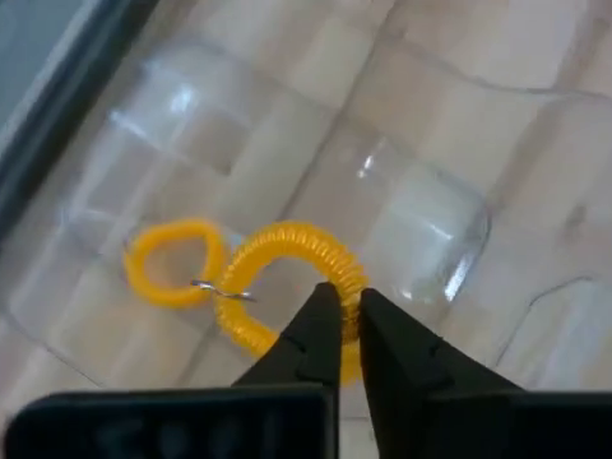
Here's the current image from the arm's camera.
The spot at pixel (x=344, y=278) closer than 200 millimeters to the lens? Yes.
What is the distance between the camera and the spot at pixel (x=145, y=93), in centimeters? The spot at pixel (x=145, y=93) sits about 25.3 centimeters away.
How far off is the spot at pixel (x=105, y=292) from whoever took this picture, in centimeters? About 24.6 centimeters.
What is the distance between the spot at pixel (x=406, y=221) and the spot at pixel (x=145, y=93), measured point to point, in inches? Close to 6.8 inches.
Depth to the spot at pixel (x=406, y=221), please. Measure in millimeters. Depth: 230 millimeters.
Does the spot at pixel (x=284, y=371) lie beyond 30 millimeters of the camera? Yes.
